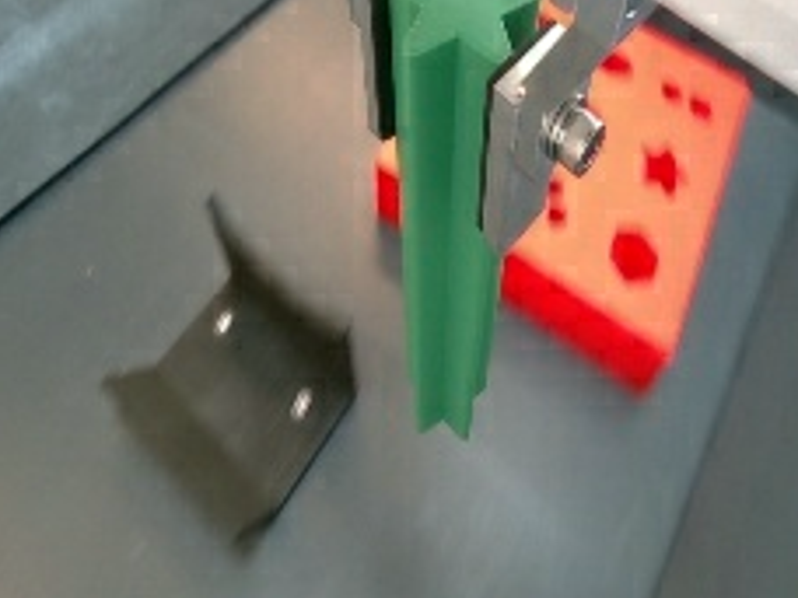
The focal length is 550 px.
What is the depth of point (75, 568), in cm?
32.4
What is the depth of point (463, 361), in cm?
19.1
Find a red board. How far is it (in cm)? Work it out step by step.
Position in the image: (614, 260)
Opposite edges: (572, 346), (710, 59)
Size in the image = √((710 − 572)² + (346 − 59)²) = 318 px
Real size ≈ 23.6 cm
Depth = focal length × real size / size in the image = 550 × 23.6 / 318 = 40.8 cm
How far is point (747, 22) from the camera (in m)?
0.07
